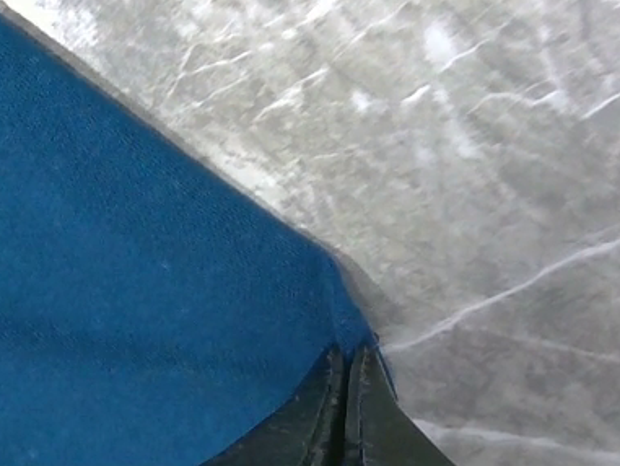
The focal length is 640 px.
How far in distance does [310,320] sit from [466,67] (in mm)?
67

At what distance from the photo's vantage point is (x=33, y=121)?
0.451ft

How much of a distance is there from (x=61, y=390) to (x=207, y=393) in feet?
0.122

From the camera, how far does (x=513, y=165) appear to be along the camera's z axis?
13.5 centimetres

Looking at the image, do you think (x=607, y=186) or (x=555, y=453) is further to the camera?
(x=555, y=453)

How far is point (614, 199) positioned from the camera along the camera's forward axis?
0.137 metres

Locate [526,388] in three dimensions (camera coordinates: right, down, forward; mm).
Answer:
(55, 39, 156)

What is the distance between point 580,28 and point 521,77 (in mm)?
14

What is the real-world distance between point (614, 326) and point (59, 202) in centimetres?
13.1

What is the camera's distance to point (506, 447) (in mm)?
163

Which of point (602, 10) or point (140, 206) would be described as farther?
point (140, 206)

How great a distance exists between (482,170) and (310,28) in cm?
4.6

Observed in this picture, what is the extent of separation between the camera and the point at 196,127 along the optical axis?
13.6cm

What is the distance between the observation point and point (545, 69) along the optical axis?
0.419 ft

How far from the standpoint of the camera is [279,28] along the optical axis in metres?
0.128

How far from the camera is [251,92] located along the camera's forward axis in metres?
0.133

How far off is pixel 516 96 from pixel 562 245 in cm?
3.6

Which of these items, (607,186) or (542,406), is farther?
(542,406)

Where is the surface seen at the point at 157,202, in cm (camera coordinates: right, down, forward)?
(-3.3, -0.6, 14.3)

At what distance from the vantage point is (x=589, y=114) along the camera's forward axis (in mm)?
130

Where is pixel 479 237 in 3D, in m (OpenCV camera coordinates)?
(0.038, 0.001, 0.142)
